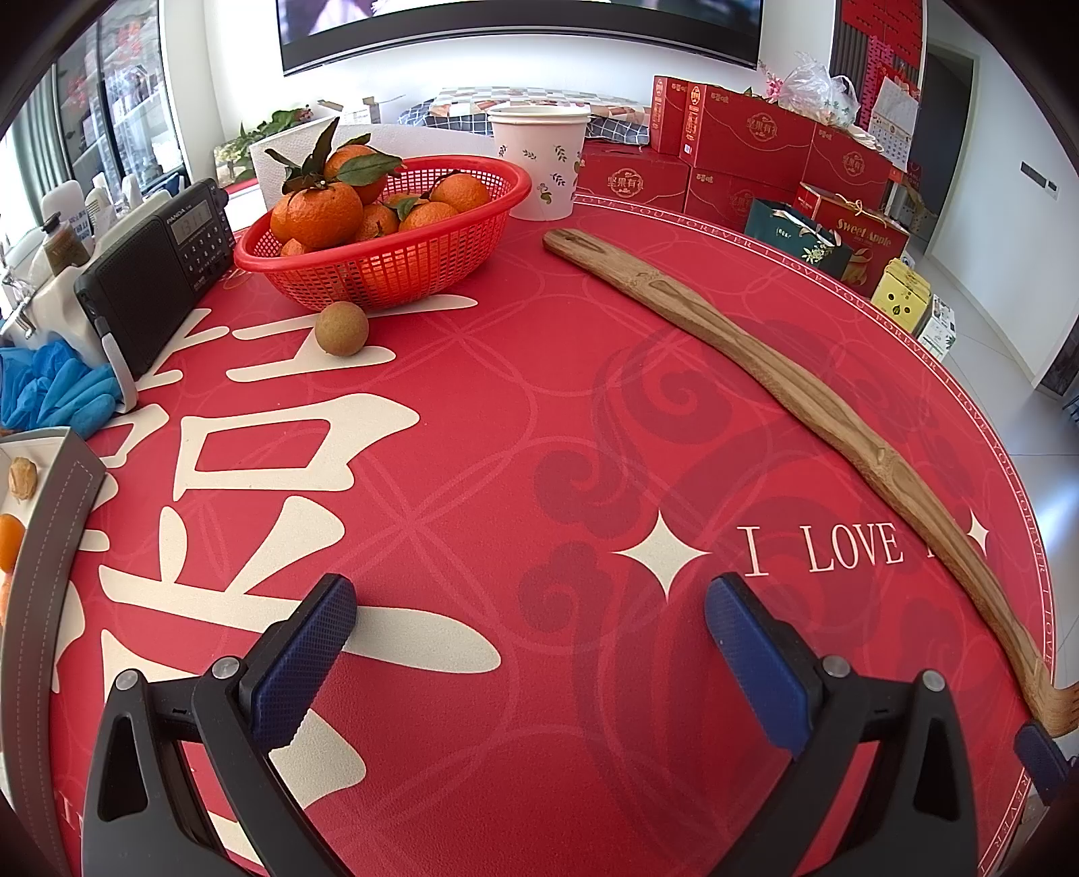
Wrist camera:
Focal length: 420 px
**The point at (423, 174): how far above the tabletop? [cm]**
about 3.9 centimetres

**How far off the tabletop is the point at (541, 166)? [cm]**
about 4.6 centimetres

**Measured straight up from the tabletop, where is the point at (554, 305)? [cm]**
about 0.0 centimetres

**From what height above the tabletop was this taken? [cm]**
about 11.5 centimetres

